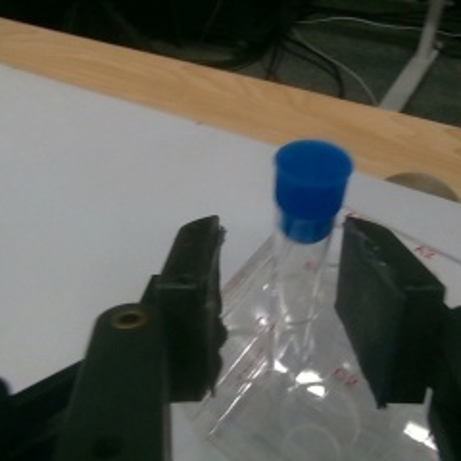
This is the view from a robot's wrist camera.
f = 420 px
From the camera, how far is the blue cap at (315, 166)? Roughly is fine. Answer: Approx. 9 centimetres
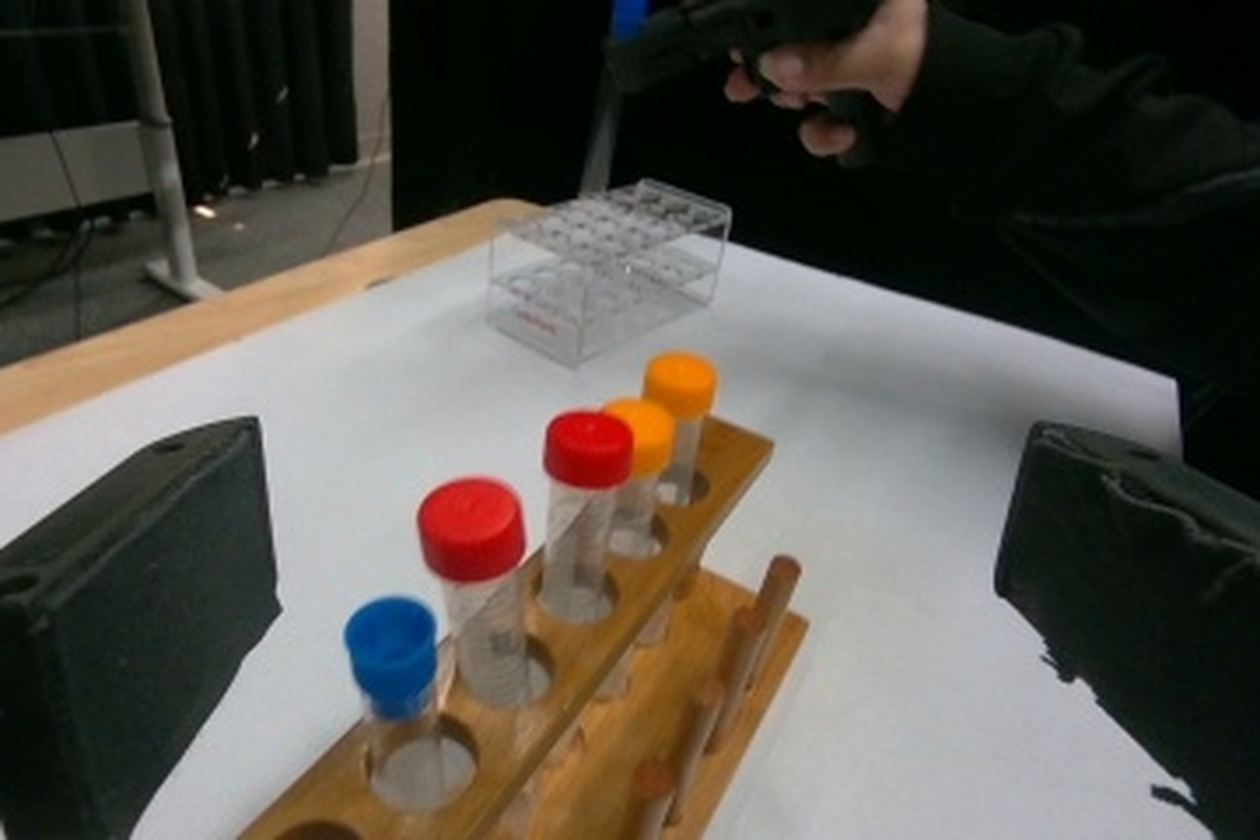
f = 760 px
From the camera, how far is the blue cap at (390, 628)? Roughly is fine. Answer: Approx. 14 centimetres
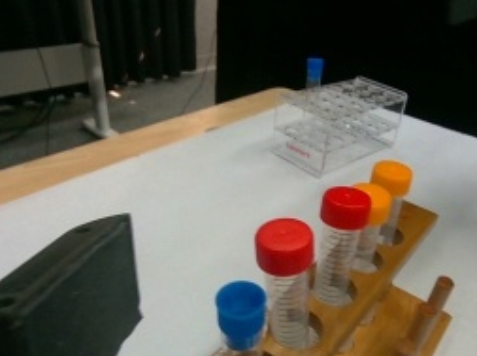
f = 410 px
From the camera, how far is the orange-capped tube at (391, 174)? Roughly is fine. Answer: Approx. 21 centimetres
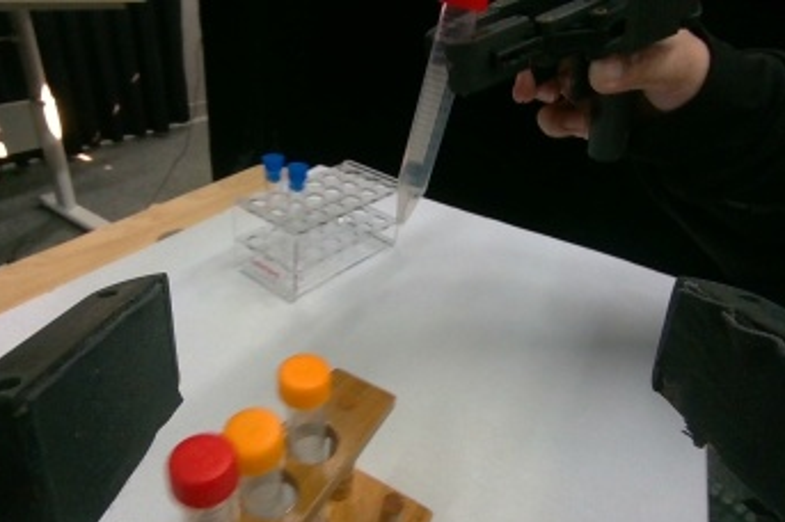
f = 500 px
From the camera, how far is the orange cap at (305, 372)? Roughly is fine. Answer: Approx. 19 centimetres
